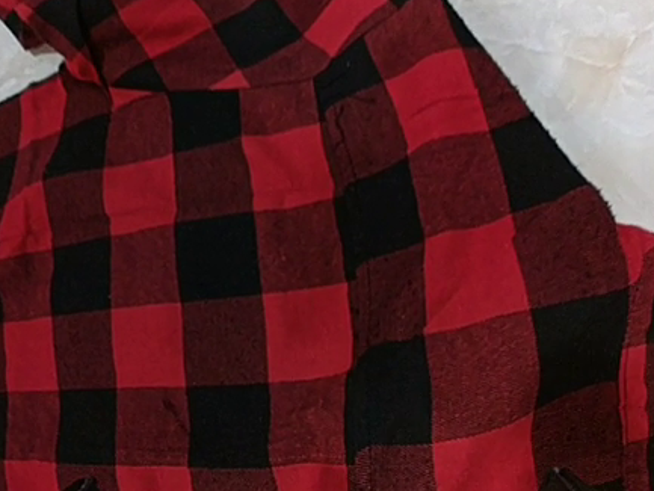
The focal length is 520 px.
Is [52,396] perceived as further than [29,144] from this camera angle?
No

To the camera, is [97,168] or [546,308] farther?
[97,168]

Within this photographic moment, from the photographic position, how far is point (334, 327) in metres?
0.22

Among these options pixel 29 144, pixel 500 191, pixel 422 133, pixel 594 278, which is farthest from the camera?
pixel 29 144

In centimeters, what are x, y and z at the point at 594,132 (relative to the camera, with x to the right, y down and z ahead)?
(12.4, -5.2, 21.3)

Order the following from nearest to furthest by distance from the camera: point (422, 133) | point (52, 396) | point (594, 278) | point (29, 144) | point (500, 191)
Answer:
point (594, 278)
point (500, 191)
point (422, 133)
point (52, 396)
point (29, 144)

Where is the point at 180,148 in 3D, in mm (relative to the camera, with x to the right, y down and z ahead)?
(-74, -49, 251)

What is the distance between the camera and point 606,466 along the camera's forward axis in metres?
0.16

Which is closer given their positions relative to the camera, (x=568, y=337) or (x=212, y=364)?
(x=568, y=337)

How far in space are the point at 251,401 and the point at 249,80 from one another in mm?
154

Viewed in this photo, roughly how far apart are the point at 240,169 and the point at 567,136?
6.04 inches

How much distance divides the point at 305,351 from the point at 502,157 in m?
0.11

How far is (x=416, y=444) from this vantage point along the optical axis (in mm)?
172

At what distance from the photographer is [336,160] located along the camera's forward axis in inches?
9.04

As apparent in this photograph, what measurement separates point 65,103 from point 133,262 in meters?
0.12

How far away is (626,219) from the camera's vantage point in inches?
7.95

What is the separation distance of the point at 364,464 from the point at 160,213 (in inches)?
5.93

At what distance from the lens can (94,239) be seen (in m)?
0.25

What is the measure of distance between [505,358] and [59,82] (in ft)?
0.97

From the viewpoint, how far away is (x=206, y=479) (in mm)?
209

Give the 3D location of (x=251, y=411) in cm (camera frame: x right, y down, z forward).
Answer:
(-3.3, 7.2, 21.5)

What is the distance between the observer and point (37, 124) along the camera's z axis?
28.2cm

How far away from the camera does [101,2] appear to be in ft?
0.77
